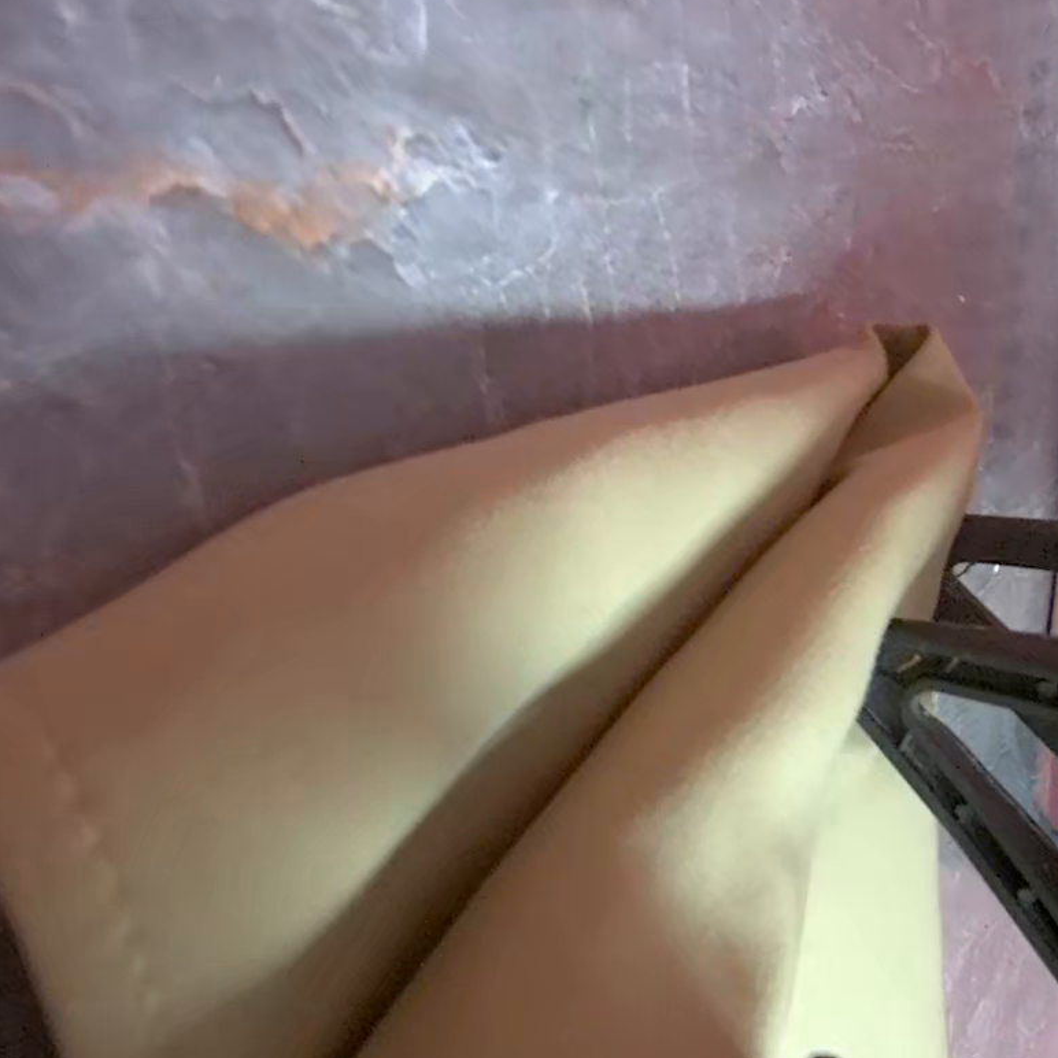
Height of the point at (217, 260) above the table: 0.0 cm
